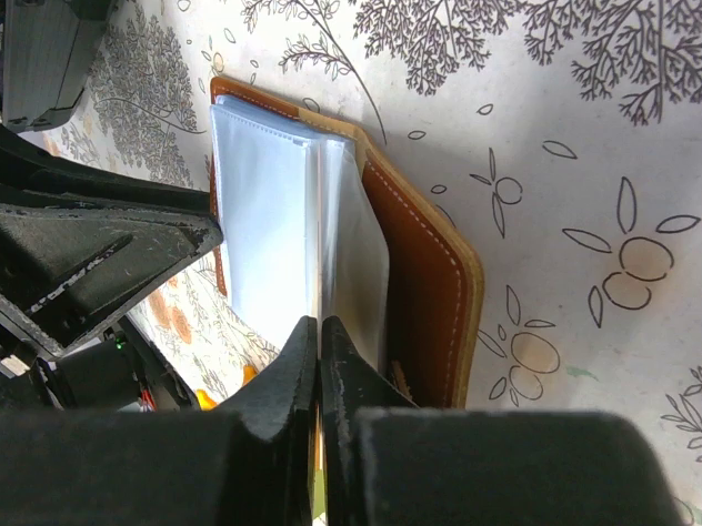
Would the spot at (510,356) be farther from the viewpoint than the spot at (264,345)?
Nope

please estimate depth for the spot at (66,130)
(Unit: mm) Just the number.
397

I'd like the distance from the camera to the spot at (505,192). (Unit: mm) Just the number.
116

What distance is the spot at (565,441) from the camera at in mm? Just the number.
33

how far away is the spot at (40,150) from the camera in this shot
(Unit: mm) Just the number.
201

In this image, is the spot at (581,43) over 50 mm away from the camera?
Yep

